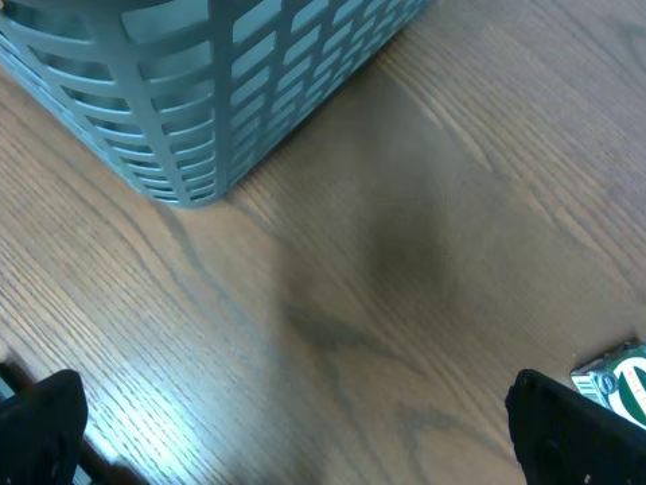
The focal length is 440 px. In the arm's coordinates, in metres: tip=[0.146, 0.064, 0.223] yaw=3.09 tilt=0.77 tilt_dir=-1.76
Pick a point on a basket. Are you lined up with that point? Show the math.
Basket: at (178, 81)
Where the gripper would land if lowered vertically: (248, 386)
Offset right in the picture ≈ -0.039 m
Offset up in the picture ≈ 0.113 m
Picture right, in the arm's axes = (cos(yaw), sin(yaw)) = (cos(3.09), sin(3.09)) = (-0.999, 0.052)
Picture up, in the arm's axes = (-sin(yaw), cos(yaw)) = (-0.052, -0.999)
Move = offset right × picture right + offset up × picture up = -0.039 × (-0.999, 0.052) + 0.113 × (-0.052, -0.999) = (0.033, -0.115) m
Goal = tip + move = (0.146, 0.064) + (0.033, -0.115) = (0.179, -0.051) m
Distance to move = √(0.033² + (-0.115)²) = 0.120 m
Lined up (within 0.02 m)? 0.120 ≥ 0.02, so no
